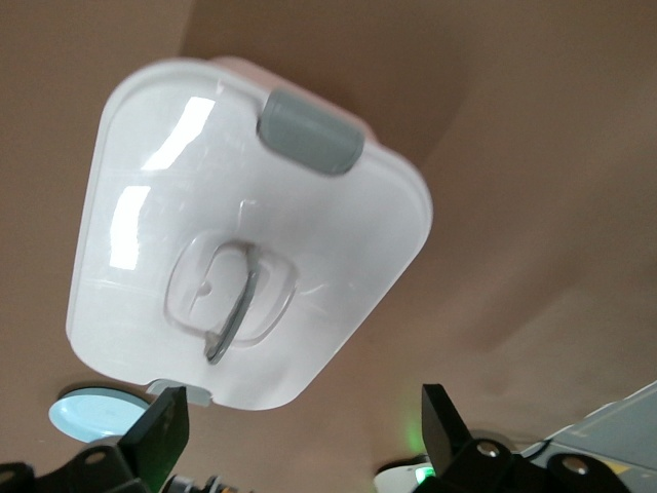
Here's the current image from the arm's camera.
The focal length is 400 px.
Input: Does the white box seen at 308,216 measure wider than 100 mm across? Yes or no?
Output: Yes.
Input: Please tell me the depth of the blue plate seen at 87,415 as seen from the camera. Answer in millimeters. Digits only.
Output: 703
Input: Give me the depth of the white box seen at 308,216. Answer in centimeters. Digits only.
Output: 28.1
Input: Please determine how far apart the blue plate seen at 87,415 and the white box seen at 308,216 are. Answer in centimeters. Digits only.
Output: 67.5
